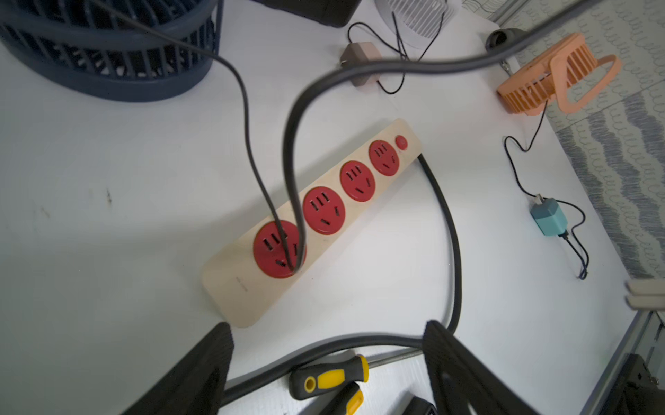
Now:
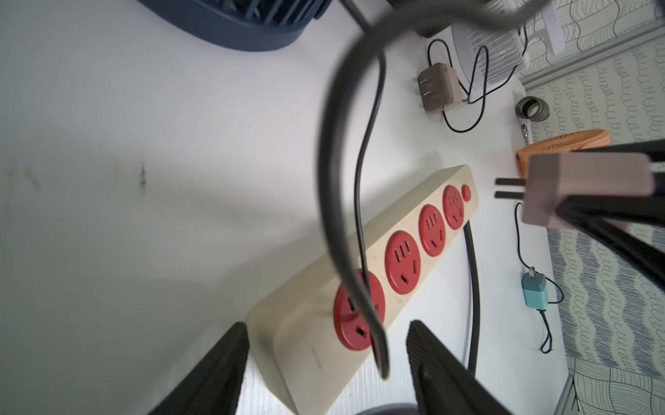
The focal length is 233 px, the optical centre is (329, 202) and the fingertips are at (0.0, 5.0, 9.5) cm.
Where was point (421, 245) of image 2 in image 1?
[344, 193]
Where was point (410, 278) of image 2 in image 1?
[332, 220]
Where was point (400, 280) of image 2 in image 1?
[321, 223]
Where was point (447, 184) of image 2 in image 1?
[373, 139]
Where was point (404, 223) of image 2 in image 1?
[321, 180]
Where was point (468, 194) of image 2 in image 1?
[404, 142]
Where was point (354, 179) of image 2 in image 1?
[286, 159]
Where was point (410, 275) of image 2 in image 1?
[333, 218]
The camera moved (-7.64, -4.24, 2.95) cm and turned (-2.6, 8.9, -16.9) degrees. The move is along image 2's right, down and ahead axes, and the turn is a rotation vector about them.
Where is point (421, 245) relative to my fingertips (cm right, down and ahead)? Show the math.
Match in image 1: (344, 193)
Lens distortion: small
With the camera's turn undone = (344, 193) rotated by (2.6, -8.9, 16.9) degrees = (312, 182)
Parallax in x = 312 − 421 = -109 px
Pixels from centre = 312 − 329 = -17 px
Depth = (focal length × move right − pixels from centre × move ahead) ÷ parallax = (233 × (-7.64) − (-17) × 2.95) ÷ (-109) = (-1780.12 − (-50.15)) ÷ (-109) = -1729.97 ÷ (-109) = 15.9 cm
Right of the camera ≈ 6.3 cm
Down from the camera ≈ 2.7 cm
From the fingertips = (right, down, depth) − fingertips = (6.3, 2.7, 15.9) − (0.0, 5.0, 9.5) = (6.3, -2.3, 6.4) cm
Is that point where the fingertips would close? no
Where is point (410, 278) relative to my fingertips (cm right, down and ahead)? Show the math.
Match in image 1: (332, 220)
Lens distortion: small
With the camera's turn undone = (332, 220) rotated by (2.6, -8.9, 16.9) degrees = (292, 204)
Parallax in x = 292 − 410 = -118 px
Pixels from centre = 292 − 329 = -37 px
Depth = (focal length × move right − pixels from centre × move ahead) ÷ parallax = (233 × (-7.64) − (-37) × 2.95) ÷ (-118) = (-1780.12 − (-109.15)) ÷ (-118) = -1670.97 ÷ (-118) = 14.2 cm
Right of the camera ≈ 4.9 cm
Down from the camera ≈ 4.3 cm
From the fingertips = (right, down, depth) − fingertips = (4.9, 4.3, 14.2) − (0.0, 5.0, 9.5) = (4.9, -0.7, 4.7) cm
Is that point where the fingertips would close? no
